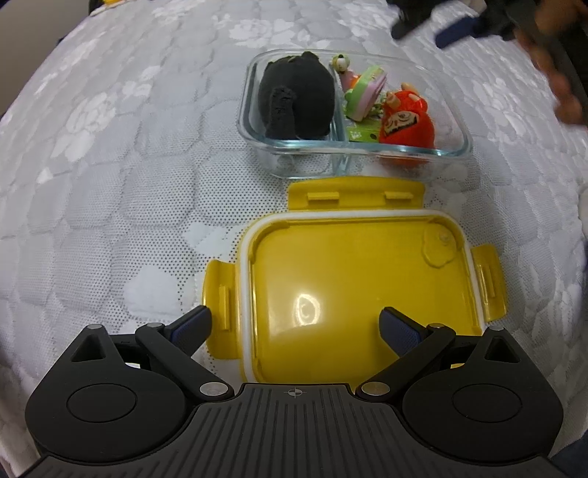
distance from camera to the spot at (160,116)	9.7 in
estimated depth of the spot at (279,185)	8.8 in
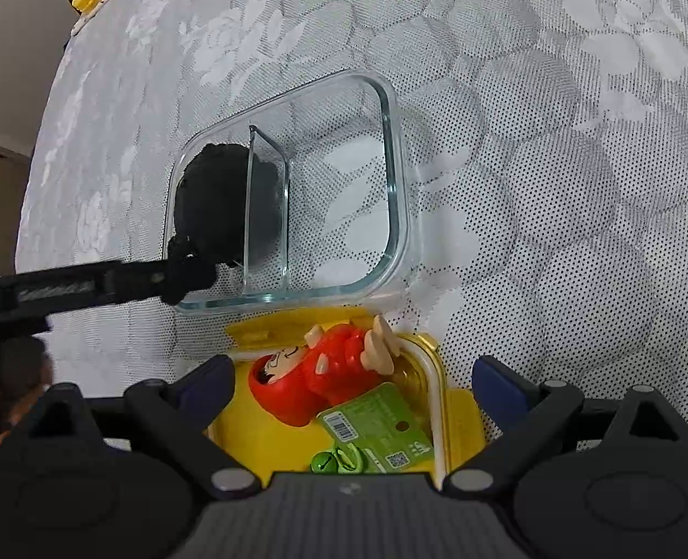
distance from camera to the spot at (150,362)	13.6 in
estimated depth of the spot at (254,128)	10.8 in
